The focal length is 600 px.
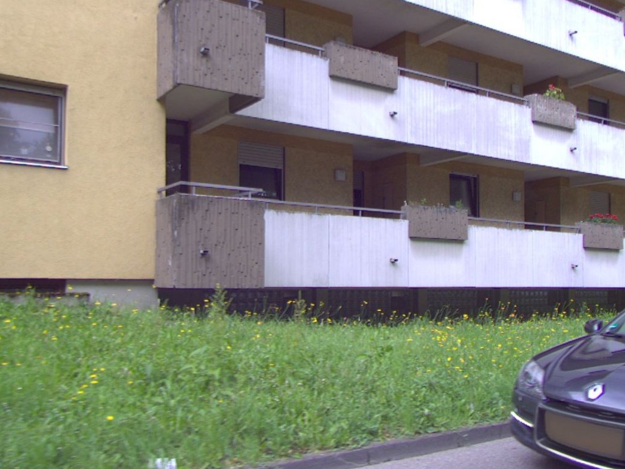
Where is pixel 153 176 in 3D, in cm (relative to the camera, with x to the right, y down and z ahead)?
(-238, -83, 880)

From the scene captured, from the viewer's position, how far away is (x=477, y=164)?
15.6 meters

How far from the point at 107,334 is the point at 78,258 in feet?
7.72

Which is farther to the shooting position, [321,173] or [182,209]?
[321,173]

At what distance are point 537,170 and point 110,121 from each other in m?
12.6

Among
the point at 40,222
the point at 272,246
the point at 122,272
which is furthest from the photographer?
the point at 272,246

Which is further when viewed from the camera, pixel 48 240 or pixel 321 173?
pixel 321 173

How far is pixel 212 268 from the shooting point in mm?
8362

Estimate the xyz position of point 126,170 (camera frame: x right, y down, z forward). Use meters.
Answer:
(-2.74, -0.90, 8.57)

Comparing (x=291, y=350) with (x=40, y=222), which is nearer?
(x=291, y=350)

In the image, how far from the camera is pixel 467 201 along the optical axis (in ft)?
51.0

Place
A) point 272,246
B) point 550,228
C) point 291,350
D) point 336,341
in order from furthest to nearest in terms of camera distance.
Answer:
point 550,228 → point 272,246 → point 336,341 → point 291,350

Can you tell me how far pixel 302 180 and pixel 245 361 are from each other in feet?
22.4

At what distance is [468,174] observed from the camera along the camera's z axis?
15657mm

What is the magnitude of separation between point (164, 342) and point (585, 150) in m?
12.9

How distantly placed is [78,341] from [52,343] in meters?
0.30

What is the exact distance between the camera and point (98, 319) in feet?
23.5

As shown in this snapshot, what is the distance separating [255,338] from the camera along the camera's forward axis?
6894mm

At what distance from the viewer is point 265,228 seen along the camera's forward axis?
10067 millimetres

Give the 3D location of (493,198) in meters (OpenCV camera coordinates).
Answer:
(4.57, -0.85, 15.87)

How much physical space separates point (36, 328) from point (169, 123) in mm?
6293

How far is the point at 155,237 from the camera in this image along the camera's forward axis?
8556 mm

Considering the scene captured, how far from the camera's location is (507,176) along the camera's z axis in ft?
53.3
